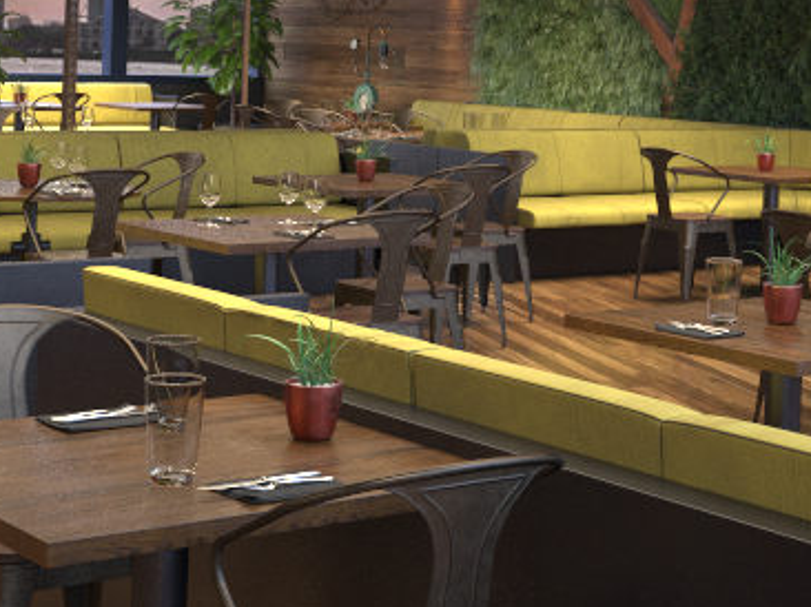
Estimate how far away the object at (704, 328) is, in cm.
532.3
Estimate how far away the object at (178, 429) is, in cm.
336.9
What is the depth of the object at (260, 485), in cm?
333.7
